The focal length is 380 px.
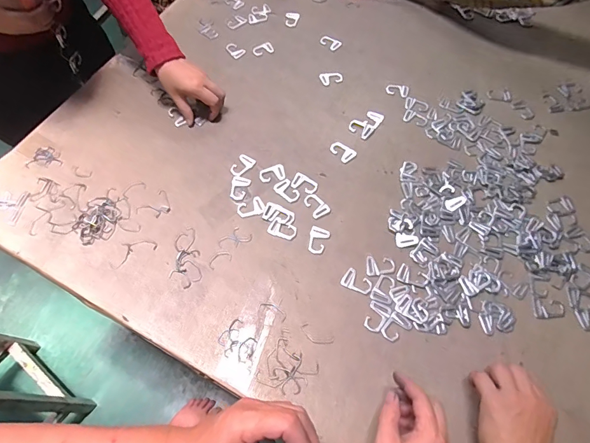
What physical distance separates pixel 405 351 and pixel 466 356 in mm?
77

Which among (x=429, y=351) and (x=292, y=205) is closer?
(x=429, y=351)

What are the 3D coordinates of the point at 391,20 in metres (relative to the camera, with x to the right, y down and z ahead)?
(0.210, -0.441, 0.863)

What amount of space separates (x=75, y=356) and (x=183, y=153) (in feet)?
3.23

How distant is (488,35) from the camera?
33.26 inches

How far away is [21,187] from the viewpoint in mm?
608

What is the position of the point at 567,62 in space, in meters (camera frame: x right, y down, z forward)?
(0.546, -0.321, 0.816)

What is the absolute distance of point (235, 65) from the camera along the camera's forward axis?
77.8 centimetres

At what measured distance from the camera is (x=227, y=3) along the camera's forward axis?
885mm

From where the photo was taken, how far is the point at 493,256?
1.932 ft

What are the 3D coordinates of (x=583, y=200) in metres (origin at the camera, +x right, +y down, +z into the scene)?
(0.465, -0.034, 0.653)

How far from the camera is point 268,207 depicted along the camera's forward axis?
0.60 metres

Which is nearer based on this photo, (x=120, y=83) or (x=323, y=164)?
(x=323, y=164)

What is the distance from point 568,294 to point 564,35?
24.10 inches

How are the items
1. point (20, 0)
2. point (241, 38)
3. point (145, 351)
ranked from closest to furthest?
point (20, 0) → point (241, 38) → point (145, 351)

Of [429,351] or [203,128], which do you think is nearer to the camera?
[429,351]

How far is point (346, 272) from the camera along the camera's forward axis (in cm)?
56.5

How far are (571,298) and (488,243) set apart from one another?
0.418ft

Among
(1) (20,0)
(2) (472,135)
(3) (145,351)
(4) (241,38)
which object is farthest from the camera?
(3) (145,351)

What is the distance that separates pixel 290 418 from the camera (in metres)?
0.29

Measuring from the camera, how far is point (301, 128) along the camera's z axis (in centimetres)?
69.9

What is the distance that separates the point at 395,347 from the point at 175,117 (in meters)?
0.54

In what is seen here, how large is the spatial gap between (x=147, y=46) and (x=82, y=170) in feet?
0.77
